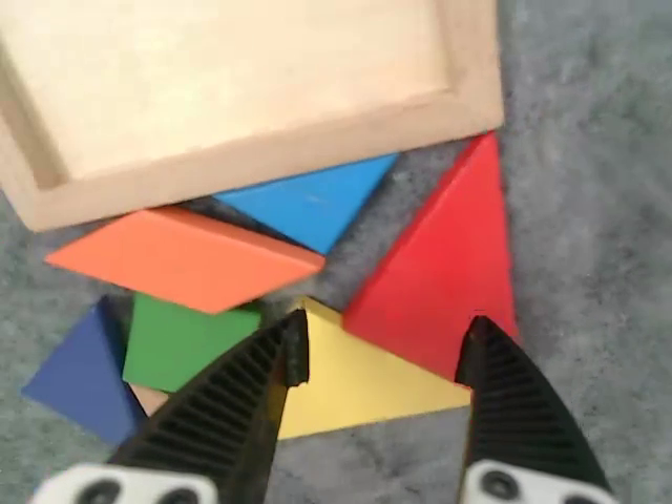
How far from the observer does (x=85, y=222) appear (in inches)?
4.76

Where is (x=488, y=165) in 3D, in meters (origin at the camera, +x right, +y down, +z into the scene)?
(0.035, -0.021, 0.115)

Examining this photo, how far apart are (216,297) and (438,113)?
7.5cm

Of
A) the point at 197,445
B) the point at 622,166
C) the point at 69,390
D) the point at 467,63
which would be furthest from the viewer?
the point at 69,390

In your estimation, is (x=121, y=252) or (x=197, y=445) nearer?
(x=197, y=445)

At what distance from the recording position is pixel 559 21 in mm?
109

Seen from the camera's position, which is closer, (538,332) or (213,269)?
(213,269)

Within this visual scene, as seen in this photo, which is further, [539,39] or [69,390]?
[69,390]

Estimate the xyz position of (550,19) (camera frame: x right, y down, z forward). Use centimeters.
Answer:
(4.7, -5.3, 10.9)

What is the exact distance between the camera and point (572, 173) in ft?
0.412

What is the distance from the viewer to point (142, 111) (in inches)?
4.50

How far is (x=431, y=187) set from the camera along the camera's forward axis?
12.7cm

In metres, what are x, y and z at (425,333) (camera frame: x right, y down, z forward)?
(0.023, 0.023, 0.137)

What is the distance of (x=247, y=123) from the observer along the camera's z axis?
0.114 metres

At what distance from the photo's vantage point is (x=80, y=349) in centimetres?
14.1

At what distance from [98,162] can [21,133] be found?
0.018 metres

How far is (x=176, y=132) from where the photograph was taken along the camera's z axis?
0.381 ft

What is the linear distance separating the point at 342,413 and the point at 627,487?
120 millimetres

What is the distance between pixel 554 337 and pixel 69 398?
154 mm

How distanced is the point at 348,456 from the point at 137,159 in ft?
0.409

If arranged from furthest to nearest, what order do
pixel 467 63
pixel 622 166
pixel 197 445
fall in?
pixel 622 166
pixel 467 63
pixel 197 445

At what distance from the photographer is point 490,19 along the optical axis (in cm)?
10.0

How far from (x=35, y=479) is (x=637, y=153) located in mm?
232
